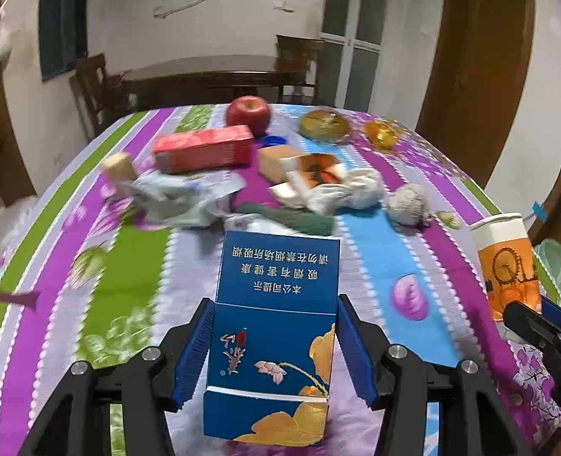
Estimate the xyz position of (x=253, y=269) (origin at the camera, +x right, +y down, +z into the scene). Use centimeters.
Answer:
(-1.3, 1.9, 12.1)

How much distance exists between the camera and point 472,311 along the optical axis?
0.191 metres

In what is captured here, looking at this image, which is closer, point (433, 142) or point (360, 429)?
point (360, 429)

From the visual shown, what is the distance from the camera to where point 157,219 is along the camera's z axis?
0.250 meters

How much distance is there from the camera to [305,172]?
273 mm

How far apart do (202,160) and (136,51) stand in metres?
2.294

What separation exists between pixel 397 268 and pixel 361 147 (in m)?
0.287

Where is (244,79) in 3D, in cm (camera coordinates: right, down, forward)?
(-16.8, -70.8, 107.6)

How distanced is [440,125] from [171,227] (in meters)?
2.459

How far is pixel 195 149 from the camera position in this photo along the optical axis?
0.310m

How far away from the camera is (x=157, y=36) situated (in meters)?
1.592

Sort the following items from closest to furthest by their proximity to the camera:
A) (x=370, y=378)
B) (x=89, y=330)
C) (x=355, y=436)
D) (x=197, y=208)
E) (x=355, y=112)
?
1. (x=370, y=378)
2. (x=355, y=436)
3. (x=89, y=330)
4. (x=197, y=208)
5. (x=355, y=112)

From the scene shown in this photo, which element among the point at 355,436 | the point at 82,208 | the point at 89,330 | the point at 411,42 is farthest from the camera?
the point at 411,42

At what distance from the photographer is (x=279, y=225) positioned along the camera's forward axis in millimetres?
226

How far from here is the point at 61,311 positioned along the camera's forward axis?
0.498ft

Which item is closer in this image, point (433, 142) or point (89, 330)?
point (89, 330)

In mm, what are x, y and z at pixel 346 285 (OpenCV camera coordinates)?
(55, 48, 208)

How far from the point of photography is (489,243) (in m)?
0.137

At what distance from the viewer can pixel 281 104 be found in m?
0.621

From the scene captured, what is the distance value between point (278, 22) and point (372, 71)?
106.0cm

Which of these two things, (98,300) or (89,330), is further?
(98,300)

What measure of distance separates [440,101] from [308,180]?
2.256m

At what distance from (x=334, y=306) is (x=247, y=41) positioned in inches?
93.97
